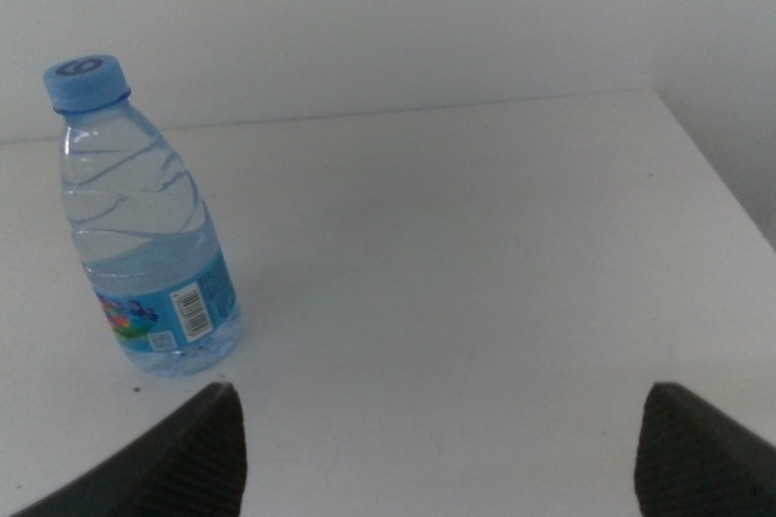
<question>Tell me the sideways offset of the bottle relative to the end effector.</question>
<answer>13.0 centimeters left</answer>
<question>Depth estimate for the bottle, please.</question>
<answer>around 30.4 centimeters</answer>
